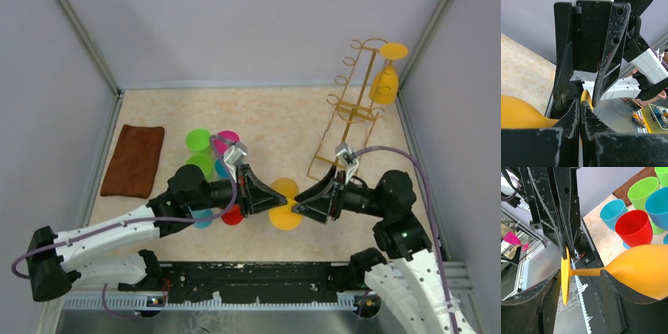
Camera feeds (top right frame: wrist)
Tell me how far into the scene the point at (572, 100) sits, measured from the camera. Tell me briefly. 423 mm.
The point at (622, 28) from the point at (642, 63), distance? Tell me briefly. Estimated: 230 mm.
is the point at (584, 102) behind the point at (642, 63) depth-wise No.
Say whether the point at (570, 111) sits closer to the lens than the point at (549, 58) does. Yes.
Need depth of the point at (622, 28) from the camera. Tell me briefly. 165 mm from the camera.
Checking: how far is the point at (650, 81) from my camera right now? Answer in a sentence. That's 453 mm.
